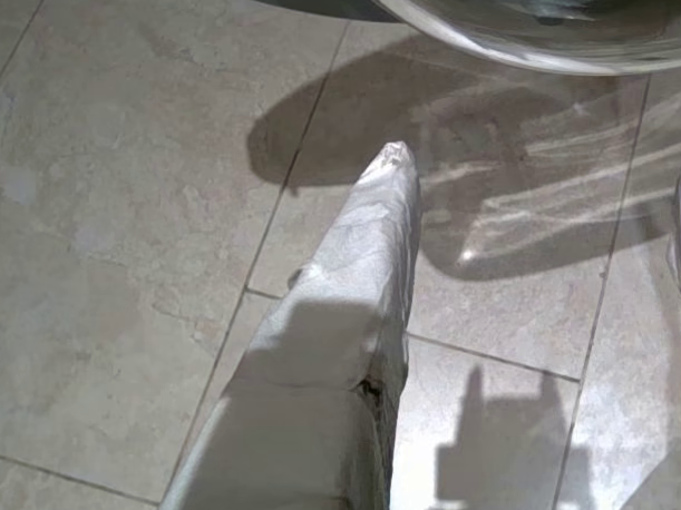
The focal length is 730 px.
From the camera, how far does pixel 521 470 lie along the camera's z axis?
2.106 feet

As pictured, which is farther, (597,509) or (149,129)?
(149,129)

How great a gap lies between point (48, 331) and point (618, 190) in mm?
569

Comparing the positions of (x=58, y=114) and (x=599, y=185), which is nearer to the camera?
(x=599, y=185)

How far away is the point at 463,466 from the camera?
65.3 cm

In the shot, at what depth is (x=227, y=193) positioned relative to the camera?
76.0 centimetres

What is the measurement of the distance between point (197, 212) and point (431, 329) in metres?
0.26

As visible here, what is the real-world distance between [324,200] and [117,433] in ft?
0.94

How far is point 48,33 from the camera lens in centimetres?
84.0

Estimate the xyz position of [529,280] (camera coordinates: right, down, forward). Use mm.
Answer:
(183, 24, 687)

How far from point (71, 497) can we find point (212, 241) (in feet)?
0.85

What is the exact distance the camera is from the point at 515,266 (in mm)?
693

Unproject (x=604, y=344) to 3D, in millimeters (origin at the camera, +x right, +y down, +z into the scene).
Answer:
(248, 85, 657)

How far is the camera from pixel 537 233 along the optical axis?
69.8 centimetres

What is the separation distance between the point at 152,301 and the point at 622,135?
49.6cm

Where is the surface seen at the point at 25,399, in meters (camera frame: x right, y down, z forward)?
(-0.286, 0.132, 0.744)

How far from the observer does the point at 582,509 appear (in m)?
0.62

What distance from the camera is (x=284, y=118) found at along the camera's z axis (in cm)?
77.3

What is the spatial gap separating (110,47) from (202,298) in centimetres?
30.1

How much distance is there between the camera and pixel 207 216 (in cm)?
75.7

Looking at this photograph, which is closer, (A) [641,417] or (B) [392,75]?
(A) [641,417]
